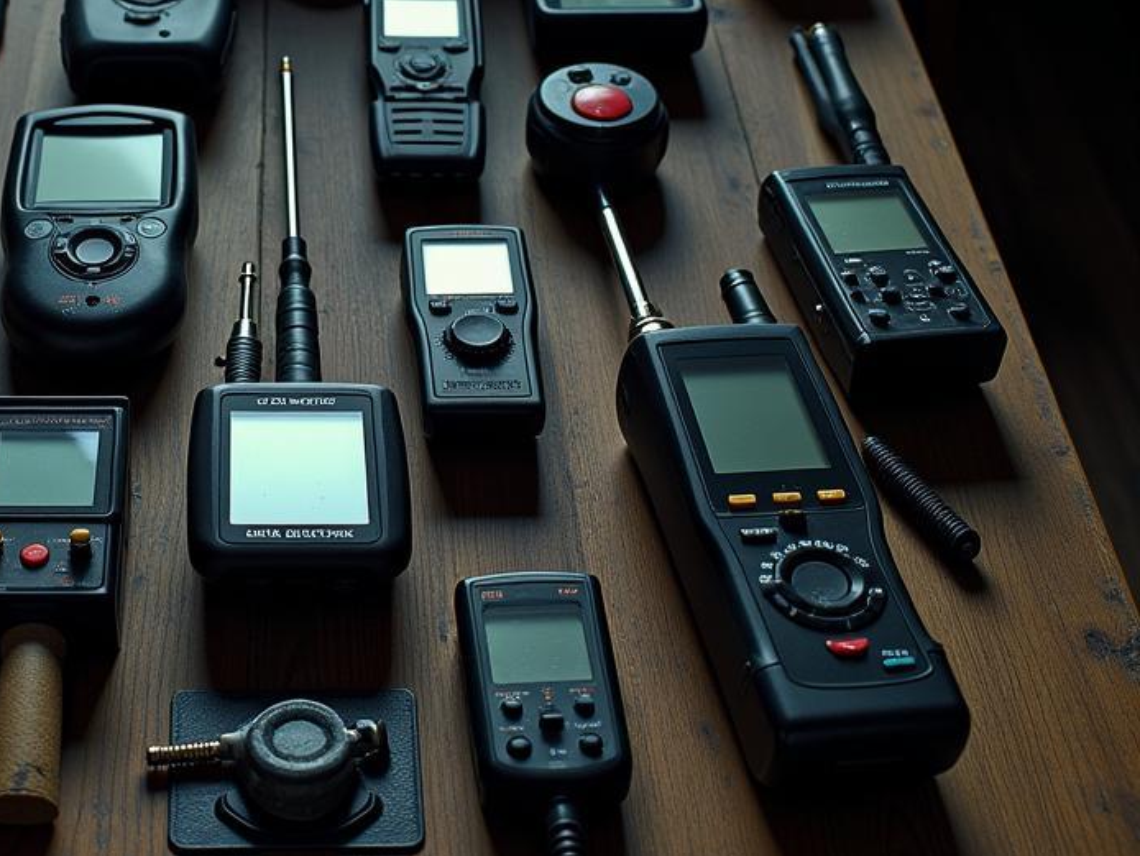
Operator: Next, the distance between the handheld multimeter at x=36, y=574 and the black handheld device at x=294, y=449. (Unit: cm) Number only.
Robot: 14
Operator: Looking at this photo, what's the depth of the black plastic housing at x=767, y=547, in cm? Number only.
Robot: 122
Operator: depth from camera for the handheld multimeter at x=36, y=574
(Unit: cm) Number only.
Robot: 122
Operator: Compute the depth of the black handheld device at x=294, y=449 in camera coordinates. (Unit: cm) Number only.
Robot: 127
Operator: How far is the point at x=884, y=697 from where the picture was taken, in cm? Number only.
Robot: 115
